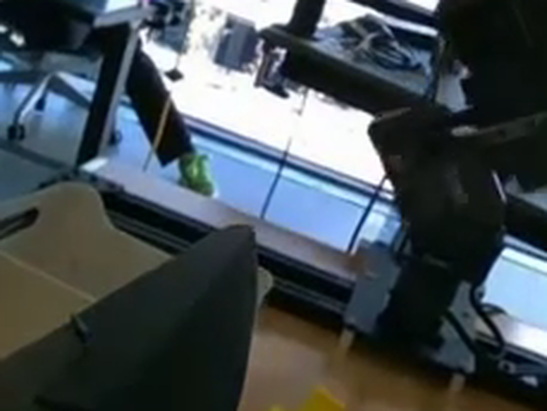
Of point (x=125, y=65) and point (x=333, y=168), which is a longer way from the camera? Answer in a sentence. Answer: Comparing point (x=125, y=65) with point (x=333, y=168), the object at greater depth is point (x=333, y=168).
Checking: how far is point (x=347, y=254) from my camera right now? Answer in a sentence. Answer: Point (x=347, y=254) lies at roughly 869 millimetres from the camera.
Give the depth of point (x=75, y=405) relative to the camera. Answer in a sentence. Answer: In this image, the depth of point (x=75, y=405) is roughly 64 millimetres.
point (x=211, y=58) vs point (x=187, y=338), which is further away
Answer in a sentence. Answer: Between point (x=187, y=338) and point (x=211, y=58), the one that lies farther from the camera is point (x=211, y=58).
